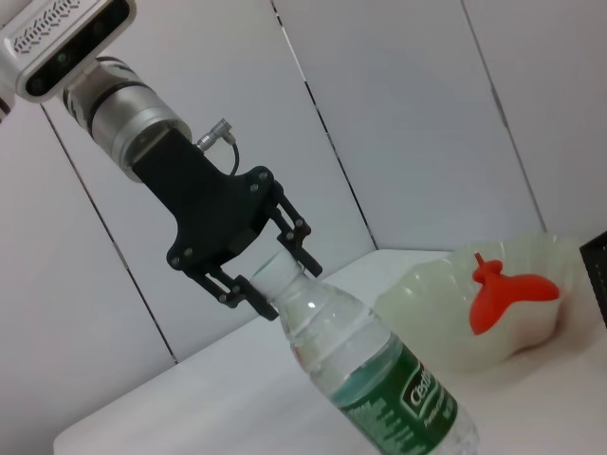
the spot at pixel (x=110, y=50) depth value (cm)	87
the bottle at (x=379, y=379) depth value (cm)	34
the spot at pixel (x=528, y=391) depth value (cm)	46
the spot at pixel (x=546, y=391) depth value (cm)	45
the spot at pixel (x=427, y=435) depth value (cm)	34
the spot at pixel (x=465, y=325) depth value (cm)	59
